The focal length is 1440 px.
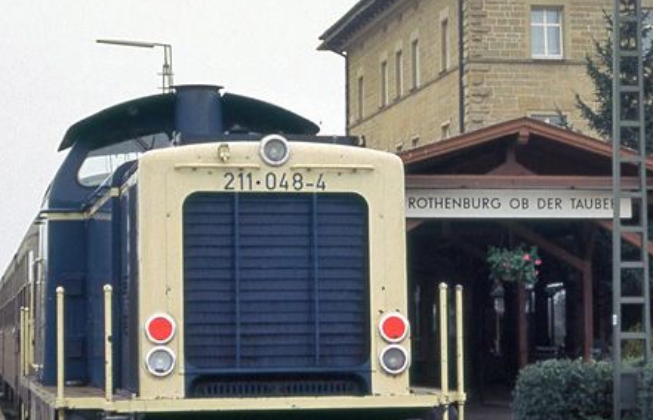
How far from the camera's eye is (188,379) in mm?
8696

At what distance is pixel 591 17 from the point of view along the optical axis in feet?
139

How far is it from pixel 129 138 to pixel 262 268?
9.29ft

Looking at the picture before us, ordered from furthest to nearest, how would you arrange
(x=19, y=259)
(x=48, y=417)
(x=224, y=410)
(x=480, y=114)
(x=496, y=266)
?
(x=480, y=114)
(x=496, y=266)
(x=19, y=259)
(x=48, y=417)
(x=224, y=410)

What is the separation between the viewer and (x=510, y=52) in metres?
41.9

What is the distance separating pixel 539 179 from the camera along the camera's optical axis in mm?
18421

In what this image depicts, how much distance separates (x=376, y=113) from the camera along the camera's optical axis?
168 feet

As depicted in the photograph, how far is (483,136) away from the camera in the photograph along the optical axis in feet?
61.3

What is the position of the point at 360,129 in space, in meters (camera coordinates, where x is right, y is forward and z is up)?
(1.27, 53.46, 2.99)

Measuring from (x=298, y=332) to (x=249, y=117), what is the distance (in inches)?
108

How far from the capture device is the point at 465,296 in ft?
89.3

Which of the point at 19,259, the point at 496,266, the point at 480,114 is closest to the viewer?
the point at 19,259

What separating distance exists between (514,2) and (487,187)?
24.6 metres

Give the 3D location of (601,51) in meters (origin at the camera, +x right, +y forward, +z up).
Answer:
(6.18, 32.20, 3.57)

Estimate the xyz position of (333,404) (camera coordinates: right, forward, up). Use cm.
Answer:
(4, 852, -116)

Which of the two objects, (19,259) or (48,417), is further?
(19,259)

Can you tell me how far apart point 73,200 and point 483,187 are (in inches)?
311

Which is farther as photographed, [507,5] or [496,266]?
[507,5]

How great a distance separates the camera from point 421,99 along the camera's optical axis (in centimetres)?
4581

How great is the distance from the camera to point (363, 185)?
30.2 feet

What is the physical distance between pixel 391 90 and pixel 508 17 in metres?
7.88

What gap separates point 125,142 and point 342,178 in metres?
2.81
